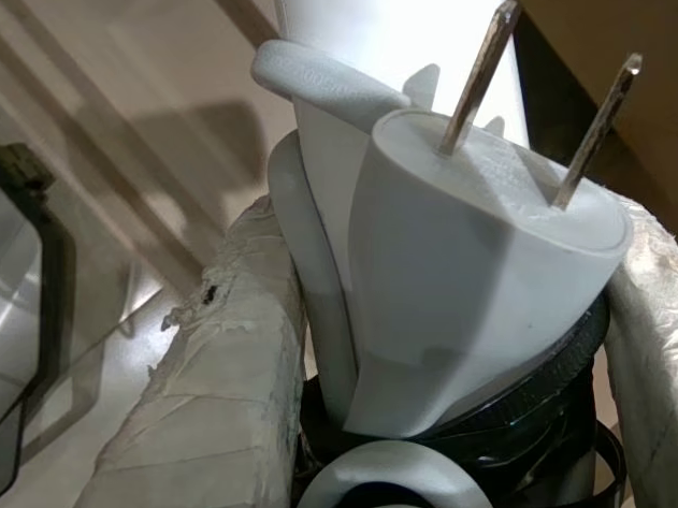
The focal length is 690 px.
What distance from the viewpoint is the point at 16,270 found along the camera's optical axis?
0.723 m

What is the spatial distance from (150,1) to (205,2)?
53 millimetres

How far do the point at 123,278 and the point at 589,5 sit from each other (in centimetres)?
72.0

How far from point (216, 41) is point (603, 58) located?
388 millimetres

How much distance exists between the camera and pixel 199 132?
2.322 feet

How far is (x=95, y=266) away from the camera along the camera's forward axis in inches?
37.97

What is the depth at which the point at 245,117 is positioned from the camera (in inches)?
27.94

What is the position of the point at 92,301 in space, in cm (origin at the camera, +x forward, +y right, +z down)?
(96.6, -32.8, 6.4)

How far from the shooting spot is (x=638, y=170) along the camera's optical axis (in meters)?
0.576

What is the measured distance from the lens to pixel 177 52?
2.307 ft

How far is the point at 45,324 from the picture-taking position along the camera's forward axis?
0.745 m

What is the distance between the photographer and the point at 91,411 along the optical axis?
96.5 centimetres

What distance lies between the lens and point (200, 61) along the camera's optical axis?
0.705m

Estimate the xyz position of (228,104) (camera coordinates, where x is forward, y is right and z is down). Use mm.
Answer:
(708, -109, -150)

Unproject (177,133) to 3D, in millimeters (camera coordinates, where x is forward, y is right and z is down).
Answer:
(706, -158, -120)
